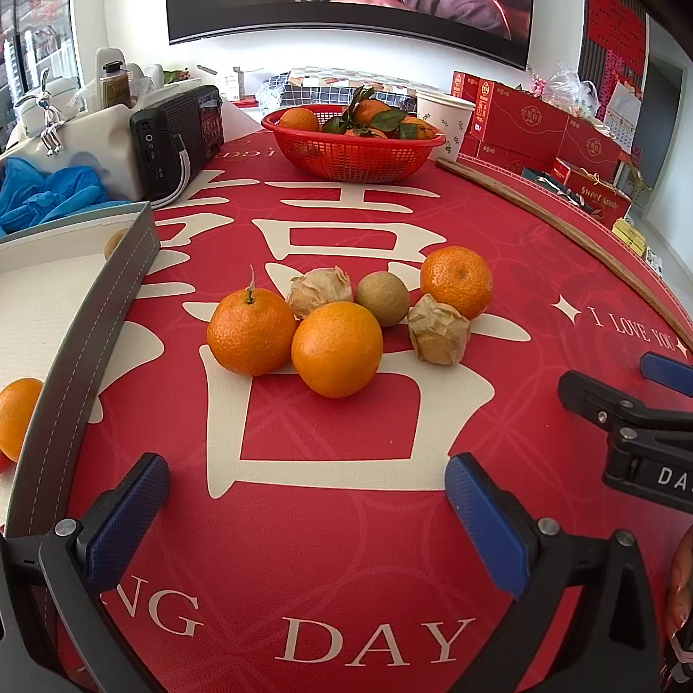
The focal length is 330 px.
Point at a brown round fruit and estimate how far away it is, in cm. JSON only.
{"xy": [380, 292], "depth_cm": 13.4}
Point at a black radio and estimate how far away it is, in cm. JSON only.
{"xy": [176, 133], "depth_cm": 20.0}
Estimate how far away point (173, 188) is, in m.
0.229
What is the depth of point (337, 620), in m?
0.082
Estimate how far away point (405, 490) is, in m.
0.108
